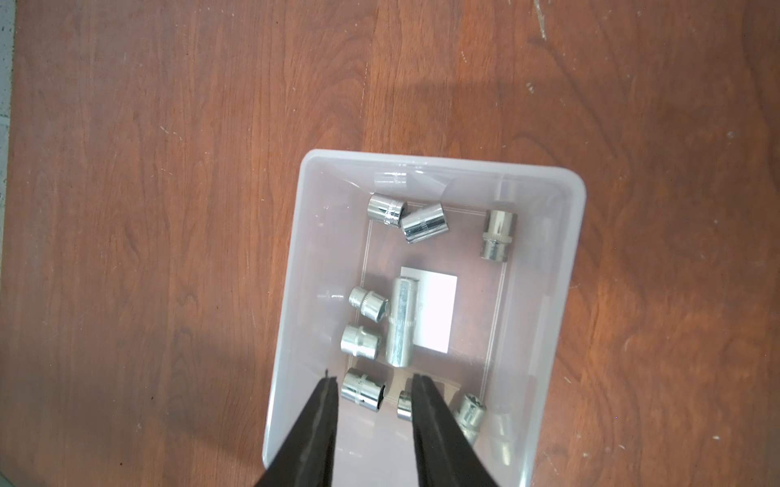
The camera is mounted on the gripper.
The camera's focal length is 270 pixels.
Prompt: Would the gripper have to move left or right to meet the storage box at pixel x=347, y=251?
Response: Left.

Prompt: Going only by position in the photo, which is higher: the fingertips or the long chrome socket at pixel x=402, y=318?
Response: The long chrome socket at pixel x=402, y=318.

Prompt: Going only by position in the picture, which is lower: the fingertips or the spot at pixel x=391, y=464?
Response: The spot at pixel x=391, y=464.

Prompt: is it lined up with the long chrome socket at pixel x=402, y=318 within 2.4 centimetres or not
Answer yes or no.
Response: No.

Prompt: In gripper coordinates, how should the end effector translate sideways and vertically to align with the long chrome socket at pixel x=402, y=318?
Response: Right 1.5 centimetres, then down 3.6 centimetres.

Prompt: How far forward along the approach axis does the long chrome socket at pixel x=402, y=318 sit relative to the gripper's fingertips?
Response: 7.6 centimetres.

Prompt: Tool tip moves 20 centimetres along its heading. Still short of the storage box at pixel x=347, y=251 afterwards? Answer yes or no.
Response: No.

